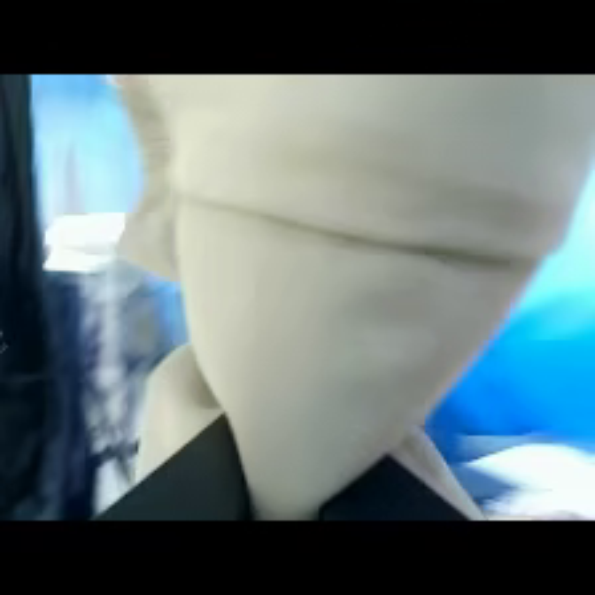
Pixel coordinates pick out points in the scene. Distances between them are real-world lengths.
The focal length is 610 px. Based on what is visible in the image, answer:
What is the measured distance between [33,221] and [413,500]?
67.6cm

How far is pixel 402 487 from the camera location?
112 millimetres

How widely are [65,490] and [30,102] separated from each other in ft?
1.470

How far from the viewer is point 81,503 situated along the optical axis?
699 millimetres

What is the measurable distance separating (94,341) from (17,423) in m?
0.230

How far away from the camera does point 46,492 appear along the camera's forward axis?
78.4 centimetres

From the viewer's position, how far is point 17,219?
2.339 feet

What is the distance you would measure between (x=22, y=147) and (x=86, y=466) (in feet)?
1.193

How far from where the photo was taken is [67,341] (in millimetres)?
681

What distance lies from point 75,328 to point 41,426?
17.8 centimetres

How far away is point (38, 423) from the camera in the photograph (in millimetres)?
766

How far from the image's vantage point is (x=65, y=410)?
706 mm

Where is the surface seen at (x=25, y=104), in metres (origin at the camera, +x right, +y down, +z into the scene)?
(-0.256, -0.247, 0.670)

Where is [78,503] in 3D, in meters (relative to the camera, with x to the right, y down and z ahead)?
(-0.209, 0.201, 0.708)

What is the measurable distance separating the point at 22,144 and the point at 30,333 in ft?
0.717

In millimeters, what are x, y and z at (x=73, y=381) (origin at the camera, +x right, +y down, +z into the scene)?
(-207, 57, 679)

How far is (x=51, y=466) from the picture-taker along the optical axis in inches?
29.89

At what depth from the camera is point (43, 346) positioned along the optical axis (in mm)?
733

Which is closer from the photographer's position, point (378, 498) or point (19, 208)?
point (378, 498)
